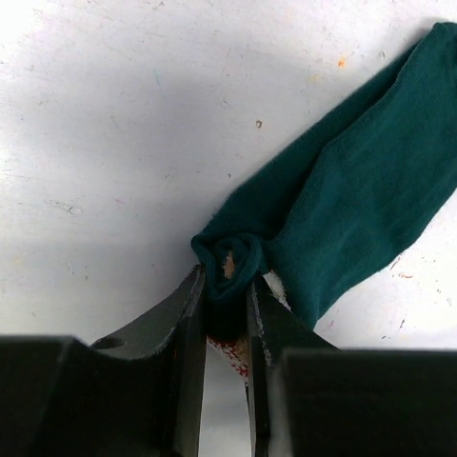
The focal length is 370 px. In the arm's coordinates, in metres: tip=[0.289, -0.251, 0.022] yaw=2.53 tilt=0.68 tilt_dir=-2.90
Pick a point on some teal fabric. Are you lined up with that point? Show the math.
Teal fabric: at (352, 192)
Where the gripper would land if lowered straight down: (229, 275)
Gap right in the image ≈ 0.063 m
Gap up in the image ≈ 0.026 m
Image right, in the arm's axes = (cos(yaw), sin(yaw)) = (cos(2.53), sin(2.53)) = (-0.819, 0.574)
Image up, in the arm's axes = (-sin(yaw), cos(yaw)) = (-0.574, -0.819)
Move = gap right * image right + gap up * image up = 0.063 * (-0.819, 0.574) + 0.026 * (-0.574, -0.819) = (-0.067, 0.015) m
Goal = tip + move = (0.289, -0.251) + (-0.067, 0.015) = (0.222, -0.236) m
Distance to move = sqrt((-0.067)^2 + 0.015^2) = 0.069 m
Lined up (within 0.02 m)? 0.069 >= 0.02, so no
